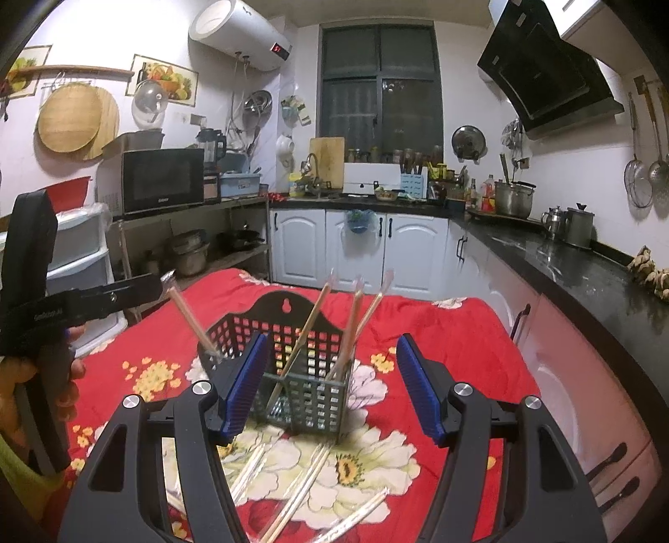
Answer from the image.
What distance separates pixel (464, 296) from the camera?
103.9 cm
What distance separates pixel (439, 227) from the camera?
153.0 cm
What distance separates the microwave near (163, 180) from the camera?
85.2 cm
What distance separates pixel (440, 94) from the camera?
171.4 cm
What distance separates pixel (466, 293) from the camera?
100.2 cm
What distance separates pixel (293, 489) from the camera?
19.4 cm
